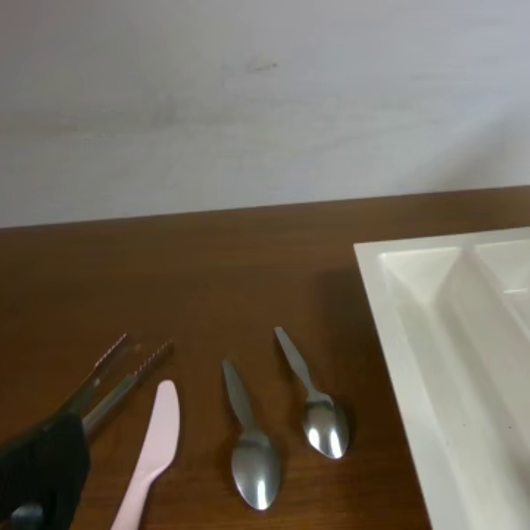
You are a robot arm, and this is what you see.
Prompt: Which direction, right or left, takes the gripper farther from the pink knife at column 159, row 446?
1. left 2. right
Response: 2. right

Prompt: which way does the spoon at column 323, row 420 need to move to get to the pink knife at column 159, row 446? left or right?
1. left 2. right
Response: 1. left

